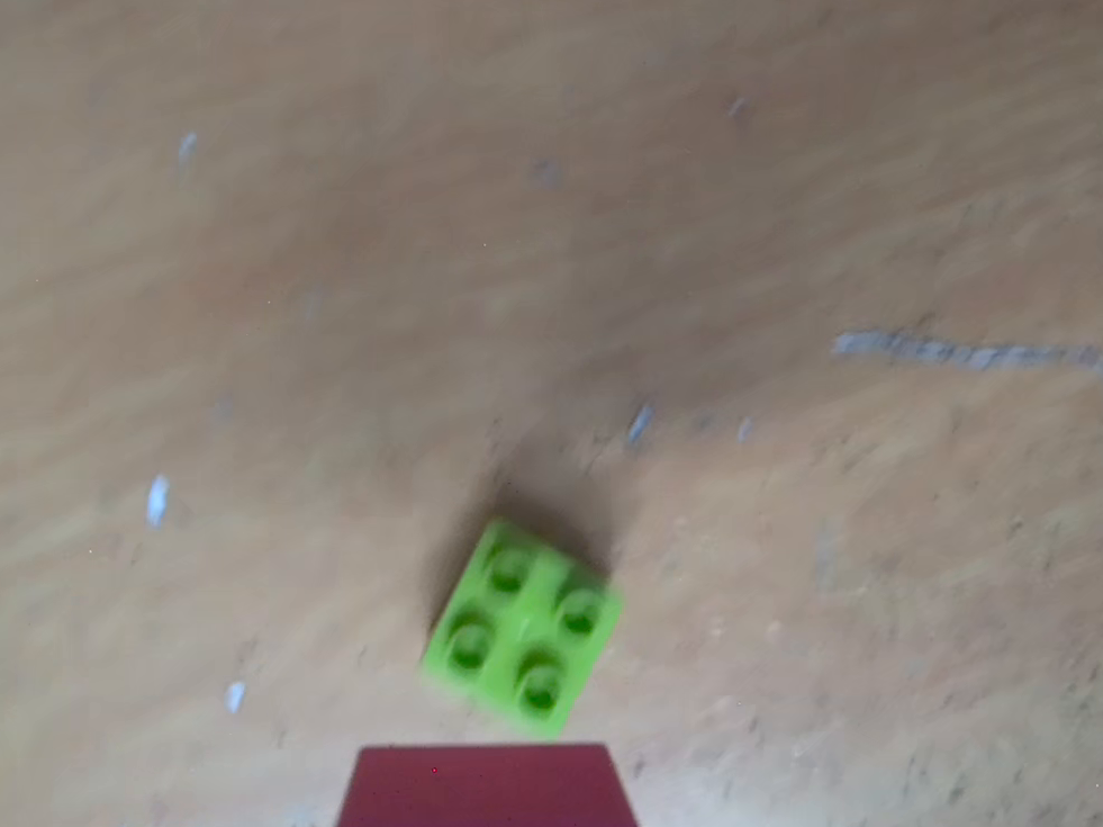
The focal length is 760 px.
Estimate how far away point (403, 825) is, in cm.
7.1
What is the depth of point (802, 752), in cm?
17.3
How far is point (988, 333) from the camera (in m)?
0.169
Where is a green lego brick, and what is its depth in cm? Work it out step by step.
Position in the image: (527, 621)
Opposite edges: (484, 706), (561, 555)
Size in the image = sqrt((561 - 484)^2 + (706 - 555)^2) = 169 px
True size ≈ 3.3 cm
Depth = focal length * true size / size in the image = 760 * 3.3 / 169 = 14.8 cm
